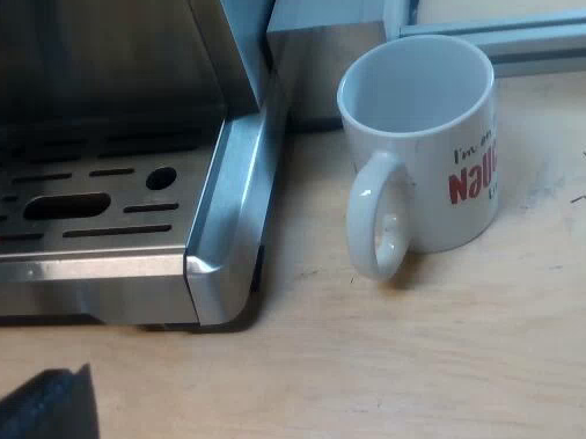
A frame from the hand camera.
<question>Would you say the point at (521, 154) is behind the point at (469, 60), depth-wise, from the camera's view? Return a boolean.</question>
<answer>True</answer>
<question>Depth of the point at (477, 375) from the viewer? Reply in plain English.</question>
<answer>Approximately 35.2cm.</answer>
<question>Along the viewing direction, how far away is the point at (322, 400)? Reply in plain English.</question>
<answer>Close to 36.4cm.</answer>
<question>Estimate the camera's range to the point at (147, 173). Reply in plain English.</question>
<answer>It's about 43.1cm away.</answer>
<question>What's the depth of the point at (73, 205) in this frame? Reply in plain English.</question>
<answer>The camera is 43.9cm from the point at (73, 205).</answer>
